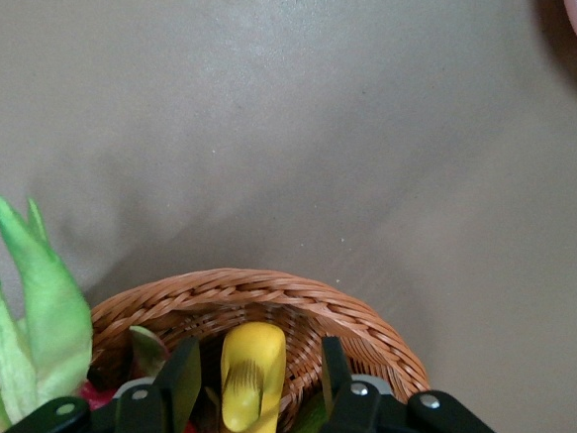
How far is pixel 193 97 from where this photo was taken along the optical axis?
233mm

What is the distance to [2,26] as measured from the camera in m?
0.21

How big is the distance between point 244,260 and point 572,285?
268 millimetres

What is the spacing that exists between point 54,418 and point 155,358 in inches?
3.53

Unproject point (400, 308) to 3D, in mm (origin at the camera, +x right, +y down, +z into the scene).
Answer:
(82, 68, 283)

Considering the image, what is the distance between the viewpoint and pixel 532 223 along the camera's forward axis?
0.967ft

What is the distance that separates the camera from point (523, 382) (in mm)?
315

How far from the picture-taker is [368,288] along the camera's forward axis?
275 mm

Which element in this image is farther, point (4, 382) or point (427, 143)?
point (427, 143)

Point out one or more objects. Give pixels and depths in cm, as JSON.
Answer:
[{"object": "banana", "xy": [251, 378], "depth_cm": 15.1}]

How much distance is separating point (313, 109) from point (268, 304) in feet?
0.43

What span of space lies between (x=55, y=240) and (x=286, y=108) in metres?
0.16

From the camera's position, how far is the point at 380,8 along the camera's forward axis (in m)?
0.25

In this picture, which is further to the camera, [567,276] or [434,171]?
[567,276]

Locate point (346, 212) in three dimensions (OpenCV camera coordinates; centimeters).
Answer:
(4.0, -0.3, 26.4)

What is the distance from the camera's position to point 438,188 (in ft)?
0.90

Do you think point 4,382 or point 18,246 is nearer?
point 18,246

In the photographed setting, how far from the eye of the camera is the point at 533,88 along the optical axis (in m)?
0.28
